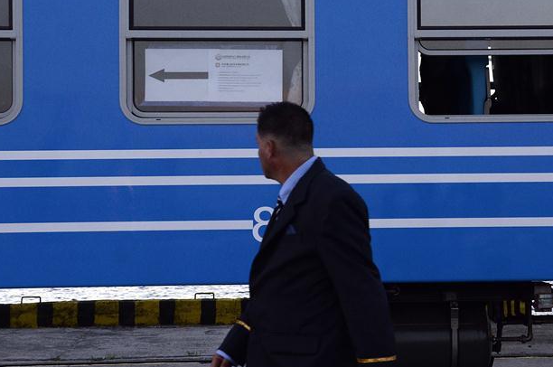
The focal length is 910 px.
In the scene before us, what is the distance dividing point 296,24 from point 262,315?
226 centimetres

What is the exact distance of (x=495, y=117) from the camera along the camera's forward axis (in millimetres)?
4834

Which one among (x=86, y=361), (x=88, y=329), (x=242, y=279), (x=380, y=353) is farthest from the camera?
(x=88, y=329)

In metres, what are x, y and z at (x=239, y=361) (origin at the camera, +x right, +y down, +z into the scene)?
(-0.13, 0.64, 3.33)

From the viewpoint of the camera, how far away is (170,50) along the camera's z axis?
4.88 m

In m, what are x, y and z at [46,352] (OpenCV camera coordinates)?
(-2.25, 1.66, 9.13)

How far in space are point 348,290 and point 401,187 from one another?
1999 millimetres

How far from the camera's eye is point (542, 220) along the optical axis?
4.78 meters

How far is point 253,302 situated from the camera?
3.11 meters

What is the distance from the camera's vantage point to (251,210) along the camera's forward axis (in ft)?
15.8

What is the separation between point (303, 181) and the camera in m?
3.05

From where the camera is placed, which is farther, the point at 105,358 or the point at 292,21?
the point at 105,358

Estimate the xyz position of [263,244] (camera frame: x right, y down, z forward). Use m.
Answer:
(-0.04, 0.20, 3.07)

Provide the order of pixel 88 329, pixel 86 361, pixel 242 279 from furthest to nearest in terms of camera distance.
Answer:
pixel 88 329 → pixel 86 361 → pixel 242 279

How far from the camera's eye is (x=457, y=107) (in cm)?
488

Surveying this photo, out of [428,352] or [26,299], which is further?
[26,299]

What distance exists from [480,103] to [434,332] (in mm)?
1374

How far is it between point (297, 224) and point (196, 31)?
7.03 ft

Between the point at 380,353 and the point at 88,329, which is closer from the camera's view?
the point at 380,353

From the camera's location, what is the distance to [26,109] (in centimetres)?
484

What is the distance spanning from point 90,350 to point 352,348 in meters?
6.65

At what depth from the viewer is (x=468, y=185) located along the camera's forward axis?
480cm

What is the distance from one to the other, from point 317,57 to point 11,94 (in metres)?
1.63
